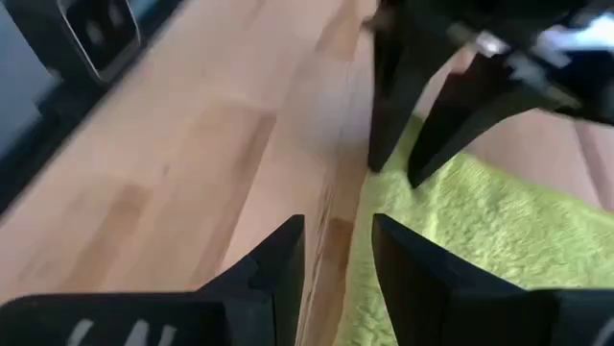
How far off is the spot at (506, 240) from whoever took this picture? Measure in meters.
I'd say 0.176 m.
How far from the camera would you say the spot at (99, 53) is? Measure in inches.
About 6.1 in from the camera.
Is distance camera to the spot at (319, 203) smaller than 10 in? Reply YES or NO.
YES
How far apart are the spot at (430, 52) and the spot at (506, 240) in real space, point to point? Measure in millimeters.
That's roughly 118 mm.
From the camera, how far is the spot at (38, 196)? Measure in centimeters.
It's 14.0 cm away.
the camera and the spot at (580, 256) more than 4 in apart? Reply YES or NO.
YES
